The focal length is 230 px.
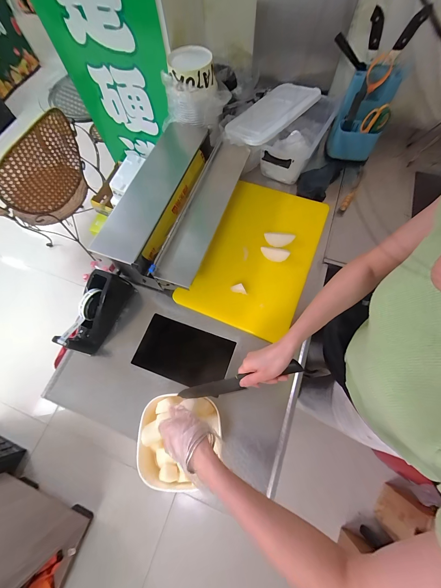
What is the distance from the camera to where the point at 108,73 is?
68.6cm

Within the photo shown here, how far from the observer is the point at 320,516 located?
108.0 cm

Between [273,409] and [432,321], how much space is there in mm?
448

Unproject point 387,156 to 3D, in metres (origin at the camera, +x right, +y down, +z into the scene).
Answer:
(0.522, -0.428, 0.726)

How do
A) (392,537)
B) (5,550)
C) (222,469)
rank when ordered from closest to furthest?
(222,469), (5,550), (392,537)

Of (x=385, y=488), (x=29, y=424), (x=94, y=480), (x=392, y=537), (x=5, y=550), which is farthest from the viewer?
(x=29, y=424)

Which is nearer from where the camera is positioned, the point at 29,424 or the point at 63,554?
the point at 63,554

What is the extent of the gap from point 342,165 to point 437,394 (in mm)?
750

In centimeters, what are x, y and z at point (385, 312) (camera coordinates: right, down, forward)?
(20.8, 2.3, 29.3)

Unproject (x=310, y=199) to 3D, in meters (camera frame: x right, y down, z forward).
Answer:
(0.272, -0.286, 0.707)

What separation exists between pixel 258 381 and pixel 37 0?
101.0 centimetres

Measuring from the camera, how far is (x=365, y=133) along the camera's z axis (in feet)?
2.17

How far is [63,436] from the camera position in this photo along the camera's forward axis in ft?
4.03

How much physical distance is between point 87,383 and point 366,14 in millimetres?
1070

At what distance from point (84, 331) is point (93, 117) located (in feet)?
2.72

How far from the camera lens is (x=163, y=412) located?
0.49 metres

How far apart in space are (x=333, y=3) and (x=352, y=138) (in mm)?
363

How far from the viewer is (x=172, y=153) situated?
2.353ft

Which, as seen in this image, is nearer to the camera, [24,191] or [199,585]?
[24,191]

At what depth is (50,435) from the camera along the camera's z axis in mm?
1212

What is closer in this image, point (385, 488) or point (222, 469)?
point (222, 469)

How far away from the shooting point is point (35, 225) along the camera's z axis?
1.23m

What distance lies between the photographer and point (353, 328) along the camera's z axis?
1.720 ft
